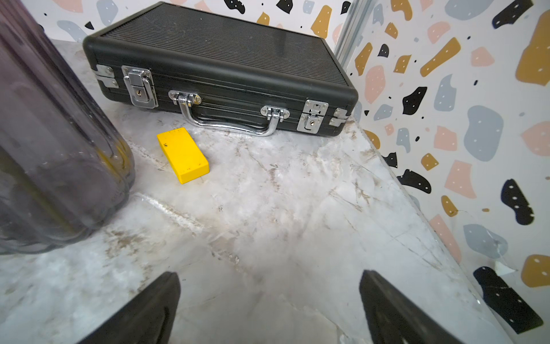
| Up/down (gripper camera) from the gripper axis to the yellow block | up |
| sideways and up-down TCP shift to the black case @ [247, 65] | 2.8cm to the left / 9.0cm up |
| the yellow block distance from lens | 18.8cm |
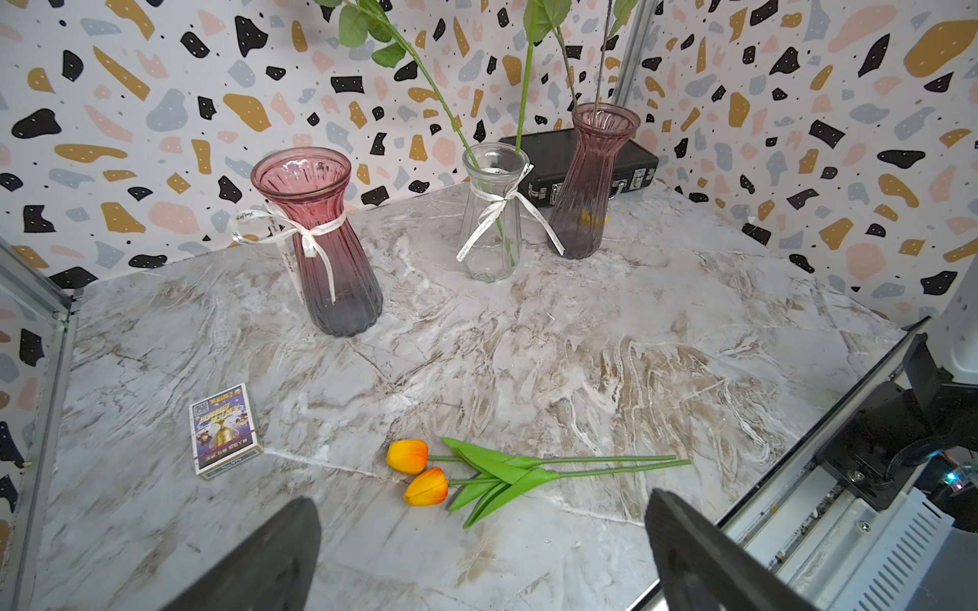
| the orange tulip @ [429, 487] distance from lens | 34.6cm |
